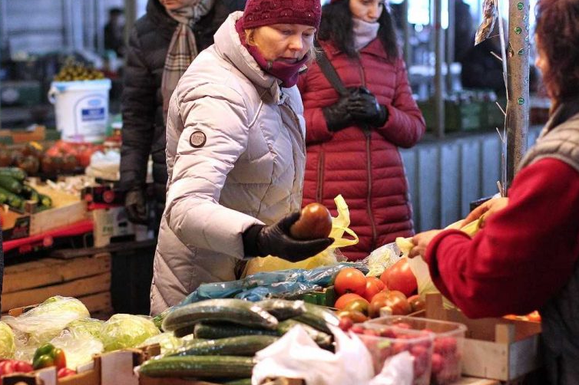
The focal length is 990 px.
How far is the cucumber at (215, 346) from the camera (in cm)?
265.6
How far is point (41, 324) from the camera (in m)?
3.38
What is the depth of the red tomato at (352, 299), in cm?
310.5
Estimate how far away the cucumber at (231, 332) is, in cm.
275.4
